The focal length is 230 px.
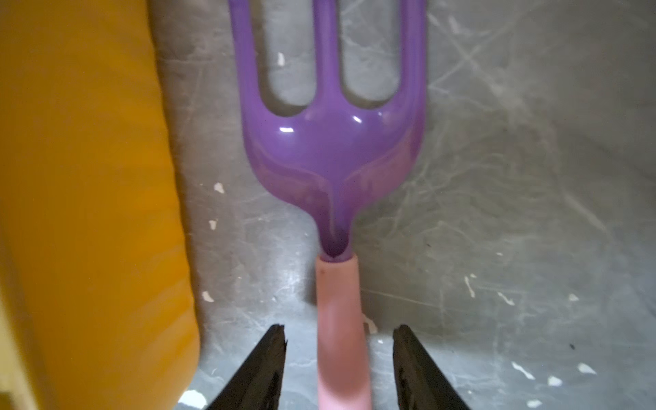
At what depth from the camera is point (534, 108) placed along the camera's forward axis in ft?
0.272

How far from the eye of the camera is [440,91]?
0.087 metres

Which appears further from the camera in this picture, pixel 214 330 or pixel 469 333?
pixel 214 330

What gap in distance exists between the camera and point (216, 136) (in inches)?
4.14

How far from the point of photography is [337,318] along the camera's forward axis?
0.295ft

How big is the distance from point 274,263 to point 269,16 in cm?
9.9

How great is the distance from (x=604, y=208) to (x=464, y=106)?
63 mm

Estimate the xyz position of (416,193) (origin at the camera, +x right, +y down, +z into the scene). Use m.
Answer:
(0.034, -0.005, 0.095)

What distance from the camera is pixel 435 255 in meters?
0.098

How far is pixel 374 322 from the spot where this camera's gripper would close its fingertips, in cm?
2.3

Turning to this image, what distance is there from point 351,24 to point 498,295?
0.118 meters

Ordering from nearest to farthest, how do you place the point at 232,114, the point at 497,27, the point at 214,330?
the point at 497,27
the point at 232,114
the point at 214,330

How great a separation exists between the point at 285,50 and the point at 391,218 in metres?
0.078

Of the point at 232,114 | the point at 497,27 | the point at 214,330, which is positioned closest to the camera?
the point at 497,27

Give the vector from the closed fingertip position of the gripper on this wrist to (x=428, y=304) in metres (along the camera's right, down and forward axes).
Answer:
(0.041, -0.010, 0.008)

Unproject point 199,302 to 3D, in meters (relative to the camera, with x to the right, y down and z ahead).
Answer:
(-0.073, 0.048, 0.124)

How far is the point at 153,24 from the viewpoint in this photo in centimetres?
10.0

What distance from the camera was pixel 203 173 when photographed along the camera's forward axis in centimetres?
10.9

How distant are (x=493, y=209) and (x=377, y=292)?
5.8cm

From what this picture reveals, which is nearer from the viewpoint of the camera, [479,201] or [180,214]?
[479,201]

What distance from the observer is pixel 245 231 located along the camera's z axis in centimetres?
11.2

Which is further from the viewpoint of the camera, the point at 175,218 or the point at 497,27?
the point at 175,218

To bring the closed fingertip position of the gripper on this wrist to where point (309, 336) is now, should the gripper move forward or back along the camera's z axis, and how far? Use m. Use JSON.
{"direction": "forward", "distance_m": 0.021}

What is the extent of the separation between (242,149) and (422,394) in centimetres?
10.6

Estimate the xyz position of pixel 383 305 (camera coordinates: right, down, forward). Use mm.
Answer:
(23, 43, 106)

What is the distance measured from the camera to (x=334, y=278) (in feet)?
0.290

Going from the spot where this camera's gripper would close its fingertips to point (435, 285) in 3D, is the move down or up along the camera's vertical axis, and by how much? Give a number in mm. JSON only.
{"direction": "up", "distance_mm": 18}
